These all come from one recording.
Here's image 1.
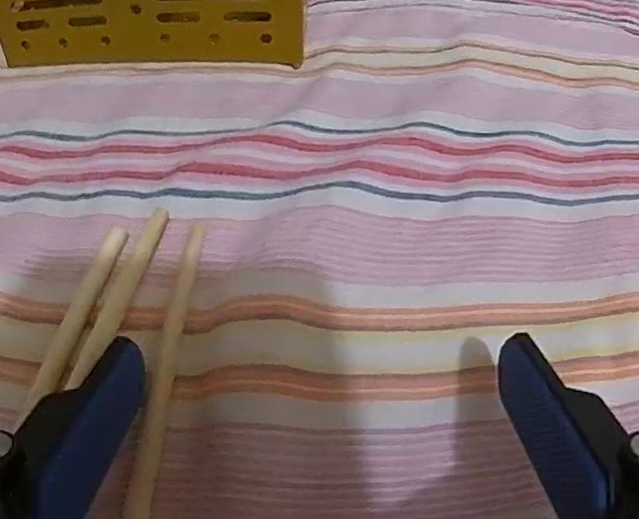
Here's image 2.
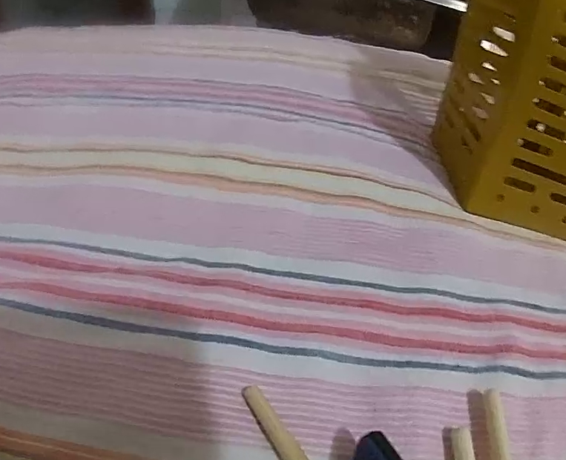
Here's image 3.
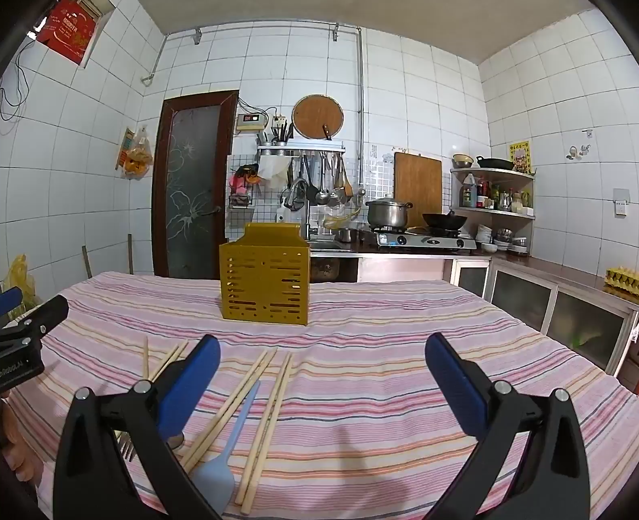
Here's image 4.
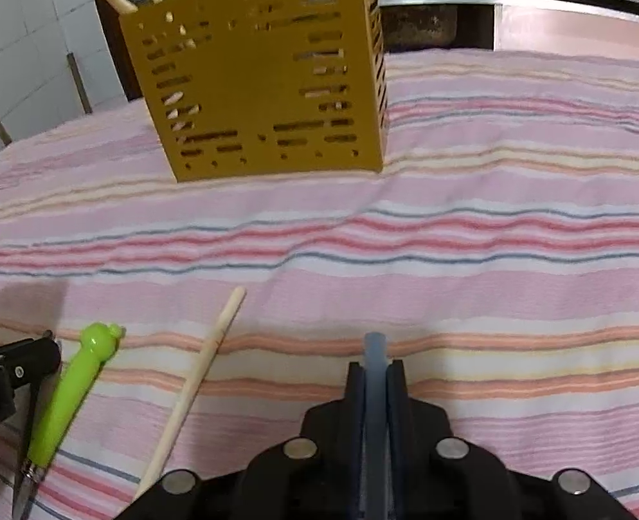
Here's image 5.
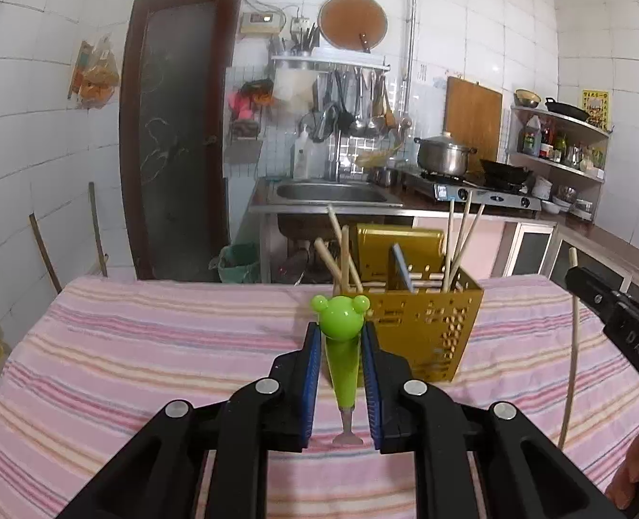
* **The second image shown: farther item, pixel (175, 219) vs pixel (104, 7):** Pixel (104, 7).
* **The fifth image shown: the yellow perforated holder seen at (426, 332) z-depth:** 28 centimetres.
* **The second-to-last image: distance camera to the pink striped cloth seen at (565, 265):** 15 centimetres.
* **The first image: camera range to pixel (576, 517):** 7 centimetres.
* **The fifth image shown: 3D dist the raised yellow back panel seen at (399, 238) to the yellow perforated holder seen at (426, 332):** 11 centimetres.
